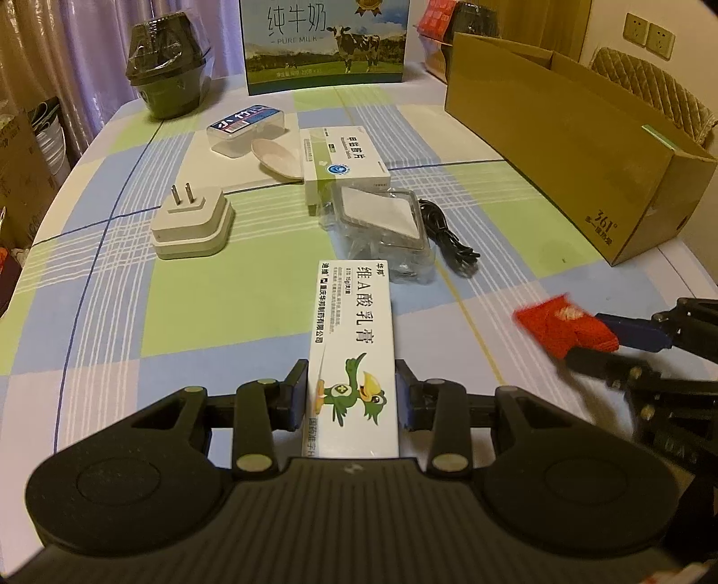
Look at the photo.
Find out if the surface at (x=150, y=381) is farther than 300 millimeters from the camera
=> no
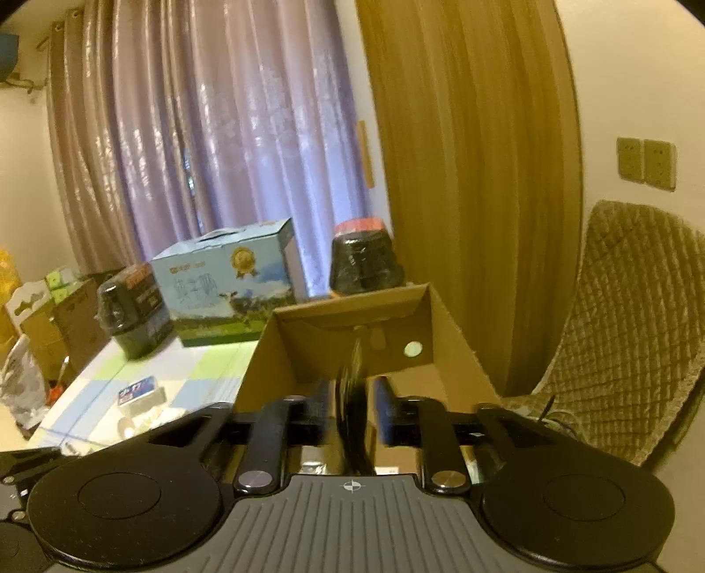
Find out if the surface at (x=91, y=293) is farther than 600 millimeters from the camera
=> yes
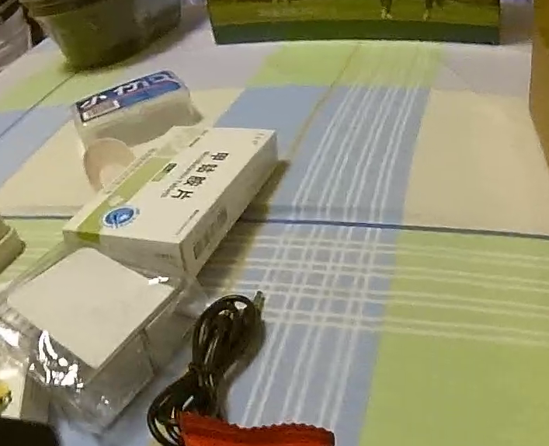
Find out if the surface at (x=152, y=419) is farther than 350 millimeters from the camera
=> no
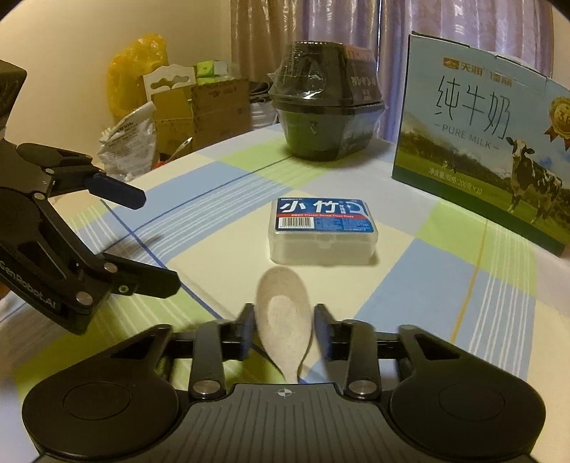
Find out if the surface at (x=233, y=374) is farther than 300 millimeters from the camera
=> no
